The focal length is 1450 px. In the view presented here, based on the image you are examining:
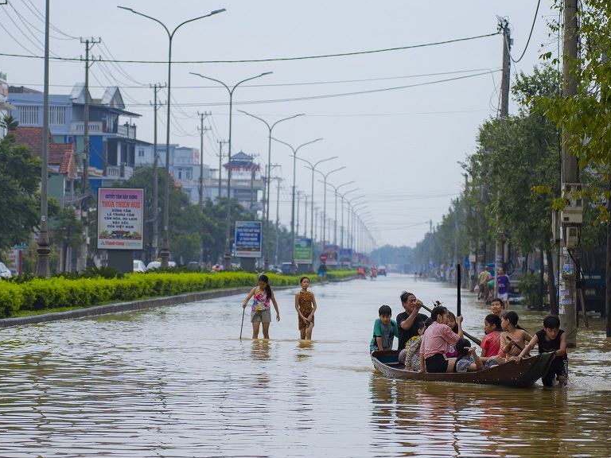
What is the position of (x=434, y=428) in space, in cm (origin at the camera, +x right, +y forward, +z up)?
(134, 1494, -208)

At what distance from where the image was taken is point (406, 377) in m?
21.2

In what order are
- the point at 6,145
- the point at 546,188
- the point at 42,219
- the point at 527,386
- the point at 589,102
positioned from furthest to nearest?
the point at 6,145 > the point at 42,219 > the point at 546,188 > the point at 527,386 > the point at 589,102

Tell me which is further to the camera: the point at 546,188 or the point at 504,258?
the point at 504,258

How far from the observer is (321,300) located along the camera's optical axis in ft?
224

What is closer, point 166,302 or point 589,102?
point 589,102

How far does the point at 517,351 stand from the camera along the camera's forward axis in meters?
21.1

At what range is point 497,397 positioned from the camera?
1884 cm

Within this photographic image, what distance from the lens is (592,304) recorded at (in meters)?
49.4

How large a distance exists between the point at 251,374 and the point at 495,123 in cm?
3370

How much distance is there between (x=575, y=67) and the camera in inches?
672

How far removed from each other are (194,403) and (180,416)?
1.56 meters

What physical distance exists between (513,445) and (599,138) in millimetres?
4677

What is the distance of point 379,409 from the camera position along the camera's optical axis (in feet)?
56.0

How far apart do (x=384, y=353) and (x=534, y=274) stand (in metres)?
36.0

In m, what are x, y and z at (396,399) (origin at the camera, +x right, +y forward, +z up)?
(1.16, 18.39, -2.18)

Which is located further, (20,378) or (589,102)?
(20,378)

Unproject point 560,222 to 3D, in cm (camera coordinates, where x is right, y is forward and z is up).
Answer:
(523, 2955, 14)

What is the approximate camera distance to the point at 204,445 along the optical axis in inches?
520

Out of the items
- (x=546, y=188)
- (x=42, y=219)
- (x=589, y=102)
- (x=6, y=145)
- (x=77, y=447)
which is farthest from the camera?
(x=6, y=145)

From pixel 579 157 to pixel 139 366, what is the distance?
8.50 meters

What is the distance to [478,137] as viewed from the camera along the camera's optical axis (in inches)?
2329

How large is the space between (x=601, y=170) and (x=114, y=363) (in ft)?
31.9
